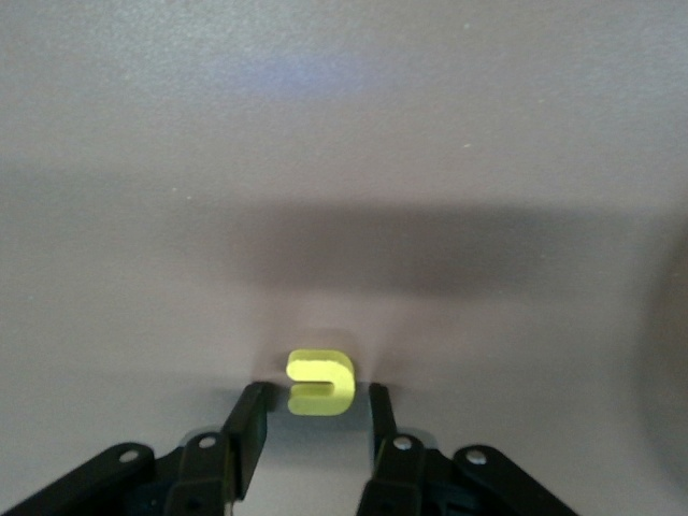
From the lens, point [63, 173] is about 13.5 cm away.
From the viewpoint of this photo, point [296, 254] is 14.2 cm away.
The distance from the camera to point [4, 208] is 13.8 cm.
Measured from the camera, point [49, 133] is 13.2 cm away.
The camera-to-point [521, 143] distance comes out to 13.1 cm.
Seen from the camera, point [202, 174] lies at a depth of 13.4 cm.
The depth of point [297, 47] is 12.4 cm.
